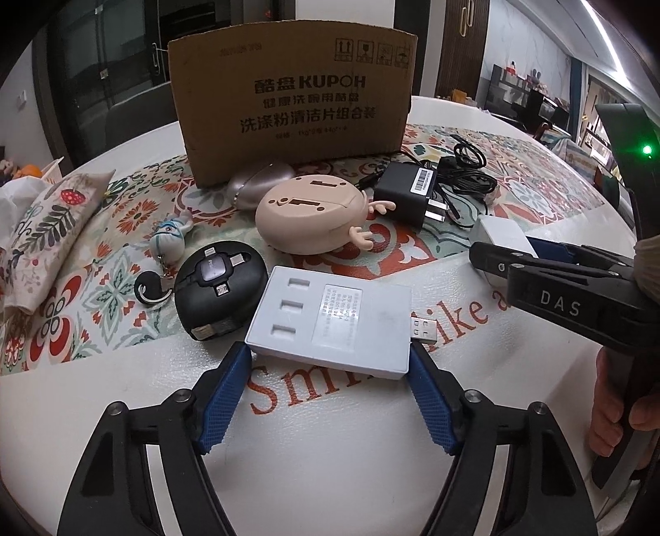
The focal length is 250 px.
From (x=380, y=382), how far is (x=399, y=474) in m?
0.05

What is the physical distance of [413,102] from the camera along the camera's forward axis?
20.37 inches

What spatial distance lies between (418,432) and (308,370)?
6.1 centimetres

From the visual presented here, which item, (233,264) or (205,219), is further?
(205,219)

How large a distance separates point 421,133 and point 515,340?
0.35m

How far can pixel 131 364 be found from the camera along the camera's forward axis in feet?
0.36

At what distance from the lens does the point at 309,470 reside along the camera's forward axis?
3.43 inches

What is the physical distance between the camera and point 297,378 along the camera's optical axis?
0.11 metres

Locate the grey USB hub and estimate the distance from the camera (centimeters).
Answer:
[330, 325], 11.2 centimeters

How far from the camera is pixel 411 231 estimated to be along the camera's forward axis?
0.587 ft

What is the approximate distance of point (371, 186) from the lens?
21.5cm

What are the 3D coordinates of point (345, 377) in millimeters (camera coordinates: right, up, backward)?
(9, -46, -114)

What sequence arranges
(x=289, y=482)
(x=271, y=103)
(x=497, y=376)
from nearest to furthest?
(x=289, y=482), (x=497, y=376), (x=271, y=103)

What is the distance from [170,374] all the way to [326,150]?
0.733 ft

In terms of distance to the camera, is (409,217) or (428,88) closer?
(409,217)

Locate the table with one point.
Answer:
(69, 405)

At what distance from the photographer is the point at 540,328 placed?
128 mm

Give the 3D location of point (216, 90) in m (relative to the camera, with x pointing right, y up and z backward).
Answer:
(-0.084, 0.145, -0.139)

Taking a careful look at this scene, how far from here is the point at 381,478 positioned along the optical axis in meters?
0.09
